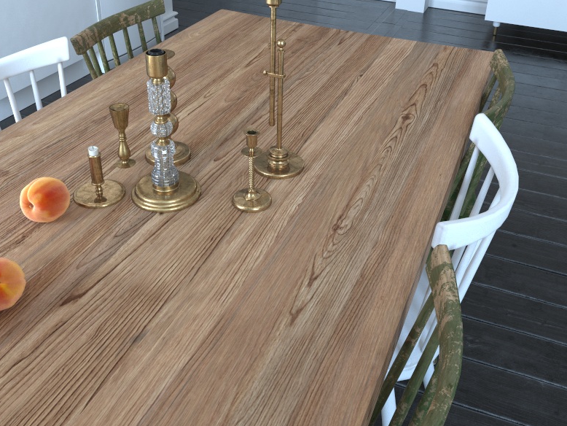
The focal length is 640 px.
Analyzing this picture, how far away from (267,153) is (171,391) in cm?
62

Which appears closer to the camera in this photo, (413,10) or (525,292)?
(525,292)

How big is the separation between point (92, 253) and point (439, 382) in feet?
2.12

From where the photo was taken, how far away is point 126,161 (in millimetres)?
1411

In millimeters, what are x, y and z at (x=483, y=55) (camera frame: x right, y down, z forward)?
(647, -506, 2015)

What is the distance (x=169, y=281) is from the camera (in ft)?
3.62

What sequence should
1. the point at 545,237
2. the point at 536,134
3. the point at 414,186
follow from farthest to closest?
the point at 536,134
the point at 545,237
the point at 414,186

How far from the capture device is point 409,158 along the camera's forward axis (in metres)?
1.45

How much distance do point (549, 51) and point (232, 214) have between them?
3584 mm

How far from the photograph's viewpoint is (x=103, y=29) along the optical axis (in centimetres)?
191

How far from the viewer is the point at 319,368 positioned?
3.11ft

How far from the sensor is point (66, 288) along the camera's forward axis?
1085 millimetres

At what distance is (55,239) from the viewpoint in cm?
119

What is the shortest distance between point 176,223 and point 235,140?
35cm

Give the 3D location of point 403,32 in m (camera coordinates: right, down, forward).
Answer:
(0.84, -1.26, 4.37)

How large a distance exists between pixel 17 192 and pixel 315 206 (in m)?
0.60

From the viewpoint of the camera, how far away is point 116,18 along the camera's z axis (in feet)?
6.45

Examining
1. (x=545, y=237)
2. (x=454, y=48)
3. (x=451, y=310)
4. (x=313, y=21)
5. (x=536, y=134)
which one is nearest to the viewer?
(x=451, y=310)

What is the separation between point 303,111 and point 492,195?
1.31 m

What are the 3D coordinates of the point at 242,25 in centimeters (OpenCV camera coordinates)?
(-15, -66, 221)

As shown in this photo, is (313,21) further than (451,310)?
Yes

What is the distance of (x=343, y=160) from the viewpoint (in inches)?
56.9

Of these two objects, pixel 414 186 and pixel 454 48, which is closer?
pixel 414 186
